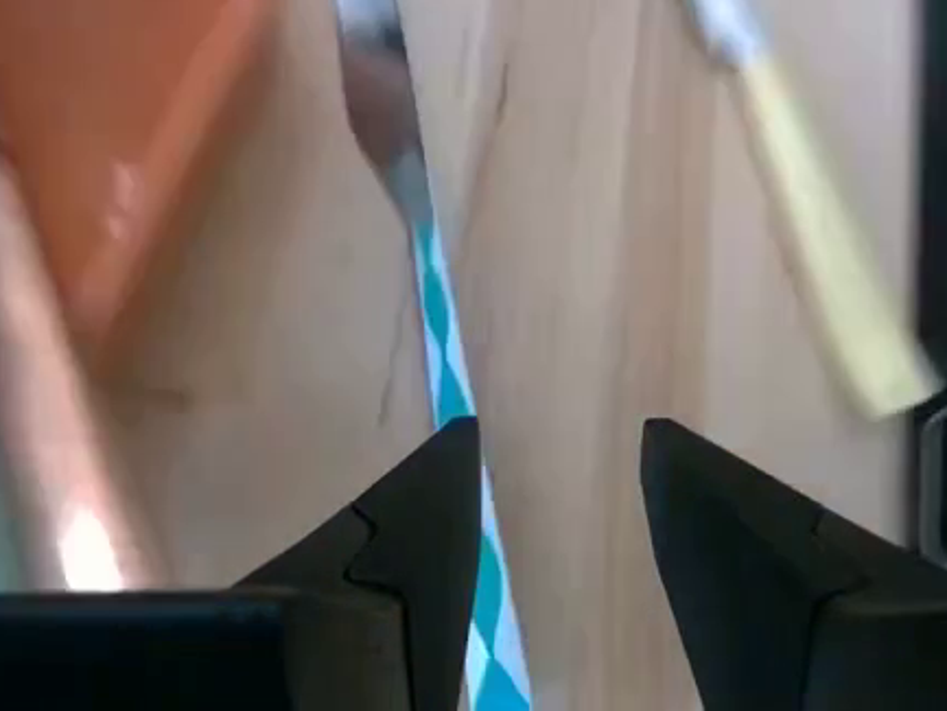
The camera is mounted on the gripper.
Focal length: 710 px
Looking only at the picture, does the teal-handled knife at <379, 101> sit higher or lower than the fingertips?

The teal-handled knife at <379, 101> is higher in the picture.

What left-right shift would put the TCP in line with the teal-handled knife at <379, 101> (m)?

For the teal-handled knife at <379, 101>: 0.04 m to the left.

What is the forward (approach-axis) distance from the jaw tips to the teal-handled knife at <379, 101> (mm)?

101 mm.

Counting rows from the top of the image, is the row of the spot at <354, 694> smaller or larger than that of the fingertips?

The row number is larger for the spot at <354, 694>.

